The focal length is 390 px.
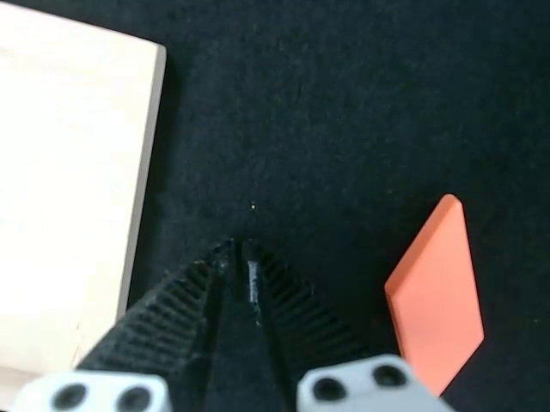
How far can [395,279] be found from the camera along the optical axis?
116 millimetres

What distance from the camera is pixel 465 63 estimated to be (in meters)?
0.108

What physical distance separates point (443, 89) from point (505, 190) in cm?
3.6

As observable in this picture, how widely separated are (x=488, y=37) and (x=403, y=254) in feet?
0.214

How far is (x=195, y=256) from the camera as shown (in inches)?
4.77

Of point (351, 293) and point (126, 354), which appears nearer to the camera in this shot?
point (126, 354)

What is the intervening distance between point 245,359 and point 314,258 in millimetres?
42

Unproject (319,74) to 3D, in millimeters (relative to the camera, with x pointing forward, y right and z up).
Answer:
(108, 14, 35)

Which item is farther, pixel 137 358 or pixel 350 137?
pixel 350 137

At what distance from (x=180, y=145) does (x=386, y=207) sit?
63 mm

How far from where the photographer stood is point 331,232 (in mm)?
119

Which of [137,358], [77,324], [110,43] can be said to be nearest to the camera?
[137,358]

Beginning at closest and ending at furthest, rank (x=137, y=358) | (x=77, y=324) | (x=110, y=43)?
(x=137, y=358) < (x=110, y=43) < (x=77, y=324)

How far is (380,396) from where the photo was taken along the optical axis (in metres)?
0.072

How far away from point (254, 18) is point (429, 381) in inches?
4.69

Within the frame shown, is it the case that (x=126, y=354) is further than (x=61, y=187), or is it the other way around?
(x=61, y=187)

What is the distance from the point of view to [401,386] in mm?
75

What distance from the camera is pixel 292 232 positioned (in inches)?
4.69

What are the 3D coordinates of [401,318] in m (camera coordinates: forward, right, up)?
(0.114, 0.038, -0.034)

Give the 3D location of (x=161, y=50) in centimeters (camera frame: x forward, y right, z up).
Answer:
(10.5, -2.9, 4.0)

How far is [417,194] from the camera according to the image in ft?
0.382

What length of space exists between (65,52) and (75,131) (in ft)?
0.069

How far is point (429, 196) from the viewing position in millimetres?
116
